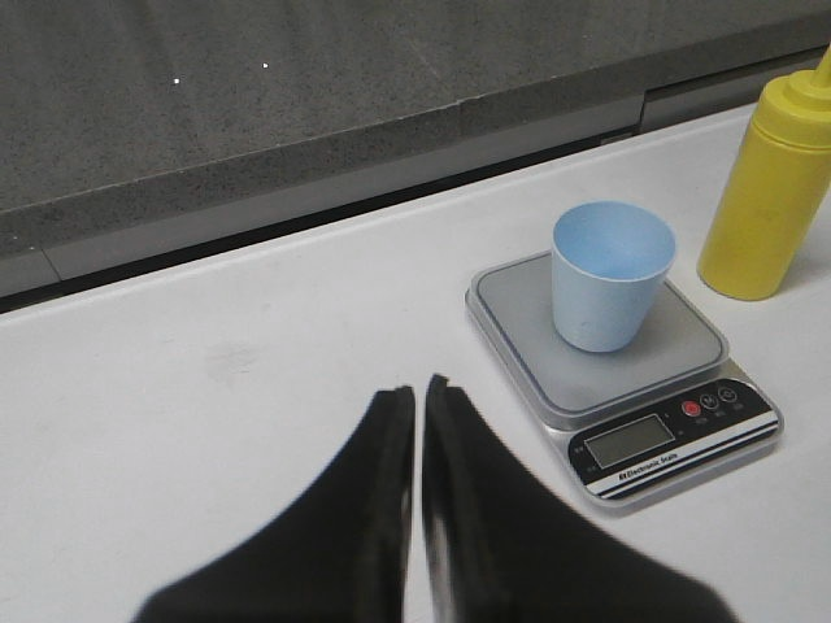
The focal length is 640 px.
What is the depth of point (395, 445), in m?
0.095
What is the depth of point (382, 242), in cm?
58.6
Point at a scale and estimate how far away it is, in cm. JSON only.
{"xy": [647, 418], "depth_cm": 41.7}
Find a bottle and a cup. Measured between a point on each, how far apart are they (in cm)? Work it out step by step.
Bottle: at (781, 175), depth ≈ 42.8 cm
Cup: at (613, 253), depth ≈ 43.4 cm
Gap across the image ≈ 12.1 cm
Depth gap = 43.4 − 42.8 = 0.6 cm
Total distance = √(gap across the image² + depth gap²) = √(12.1² + 0.6²) = 12.1 cm
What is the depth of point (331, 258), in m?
0.574
